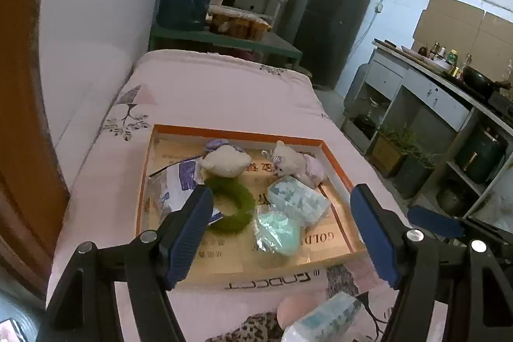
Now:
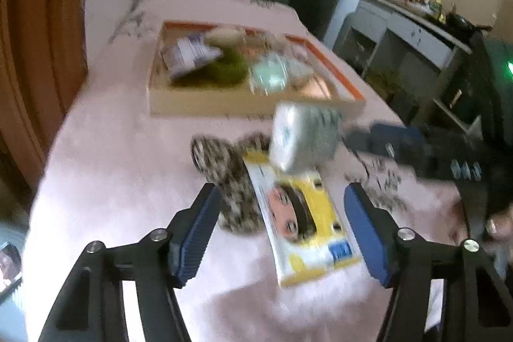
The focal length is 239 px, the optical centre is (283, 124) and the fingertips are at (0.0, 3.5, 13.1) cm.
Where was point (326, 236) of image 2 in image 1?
out of view
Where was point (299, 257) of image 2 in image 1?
out of view
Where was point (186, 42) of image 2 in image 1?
[176, 174]
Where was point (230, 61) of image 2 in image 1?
[233, 199]
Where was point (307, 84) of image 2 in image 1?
[322, 218]
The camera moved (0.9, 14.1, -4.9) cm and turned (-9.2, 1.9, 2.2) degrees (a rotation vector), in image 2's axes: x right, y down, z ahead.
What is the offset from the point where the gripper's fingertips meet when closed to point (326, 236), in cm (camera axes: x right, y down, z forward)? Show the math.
Match in image 1: out of view, so can't triangulate
Depth by eye ≈ 17.2 cm
Right of the camera ≈ 3.4 cm
Down from the camera ≈ 8.8 cm
Offset = (right, down, depth) - fingertips = (3.4, 8.8, 17.2) - (0.0, 3.5, 13.1) = (3.4, 5.3, 4.1) cm
Is that point where the fingertips would close? no
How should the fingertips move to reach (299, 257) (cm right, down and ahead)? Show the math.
Match in image 1: out of view, so can't triangulate
Depth by eye ≈ 15.2 cm
Right of the camera ≈ 1.2 cm
Down from the camera ≈ 9.5 cm
Offset = (right, down, depth) - fingertips = (1.2, 9.5, 15.2) - (0.0, 3.5, 13.1) = (1.2, 6.0, 2.1) cm
Is that point where the fingertips would close? no
